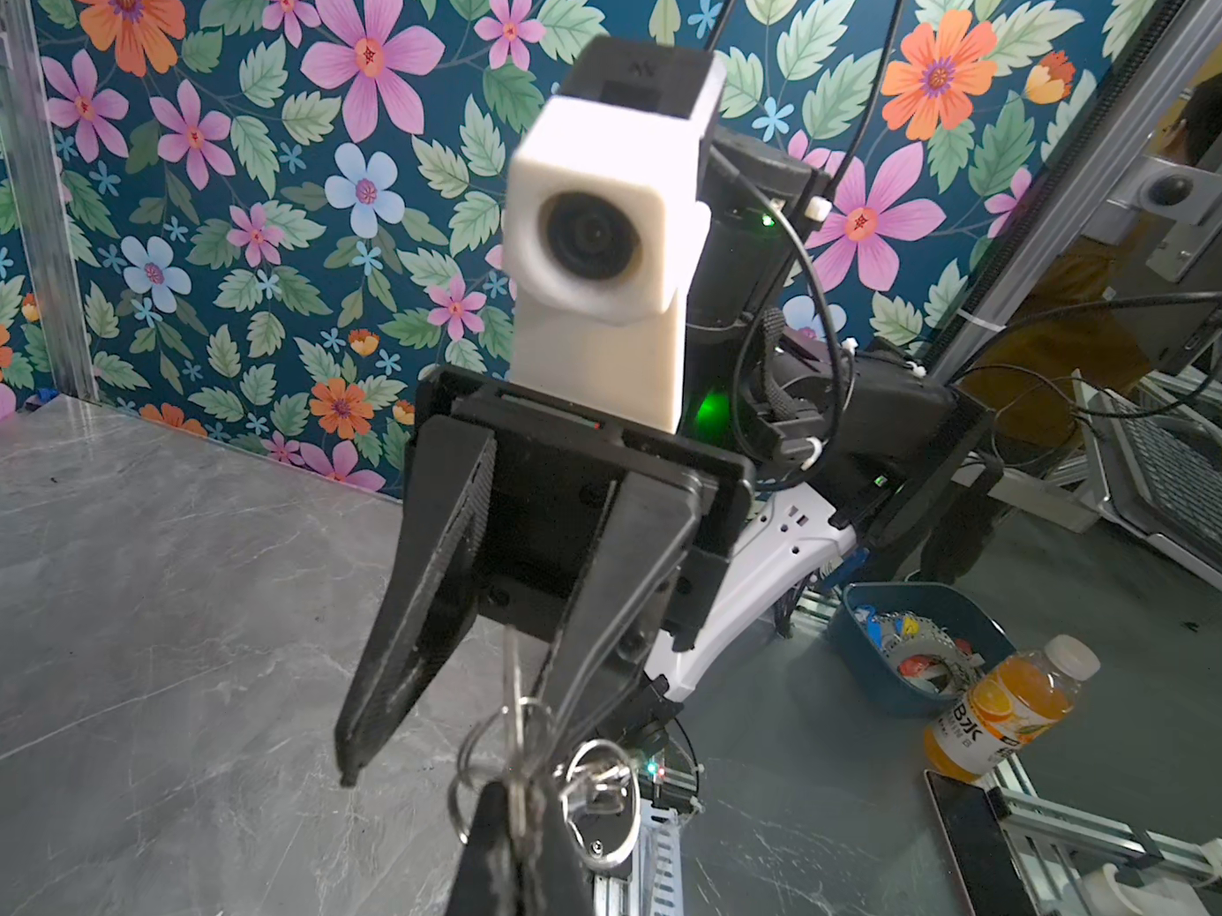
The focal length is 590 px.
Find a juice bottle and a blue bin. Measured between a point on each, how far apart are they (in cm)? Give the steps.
Juice bottle: at (1013, 705), depth: about 61.0 cm
Blue bin: at (937, 603), depth: about 83.1 cm
Gap in the image plane: about 9.4 cm
Depth gap = 83.1 - 61.0 = 22.1 cm
Straight-line distance = sqrt(gap in the image plane^2 + depth gap^2) = sqrt(9.4^2 + 22.1^2) = 24.0 cm
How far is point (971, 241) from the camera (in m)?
0.573
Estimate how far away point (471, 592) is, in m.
0.172
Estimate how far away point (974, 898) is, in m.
0.573
